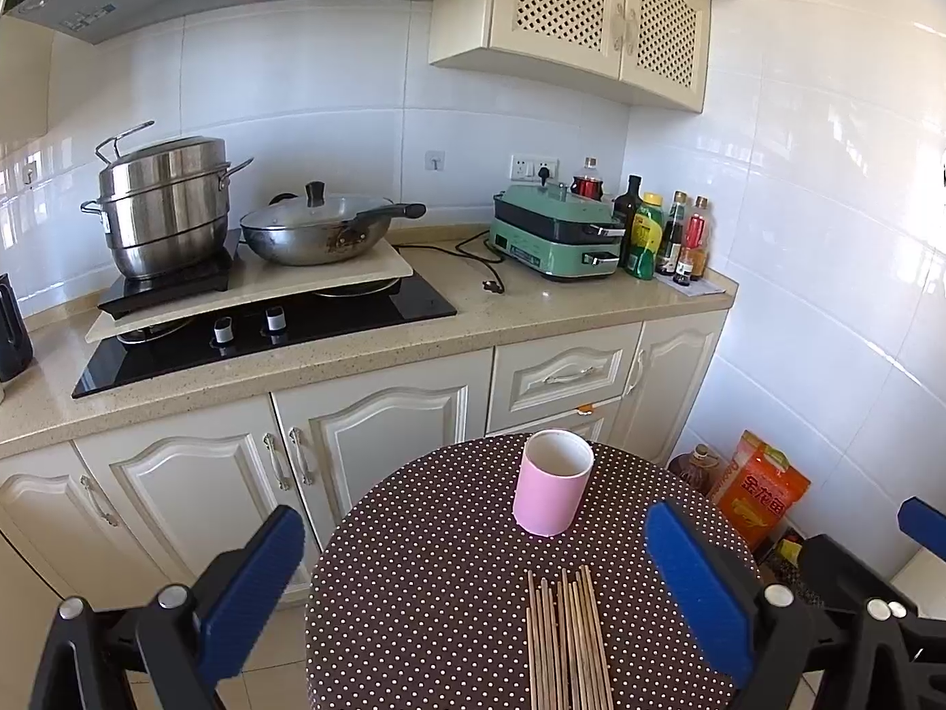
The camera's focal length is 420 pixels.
Question: If a person described the empty pink cup as being to the left of the wok here, did they make an error?
Answer: Yes

Question: Ranking the objects by how close they appear to the image's bottom edge, closest first, does the empty pink cup rank above the green electric cooker?
Answer: Yes

Question: Sweeping your eyes across the image from right to left, which do you reach first, the green electric cooker or the wok?
Answer: The green electric cooker

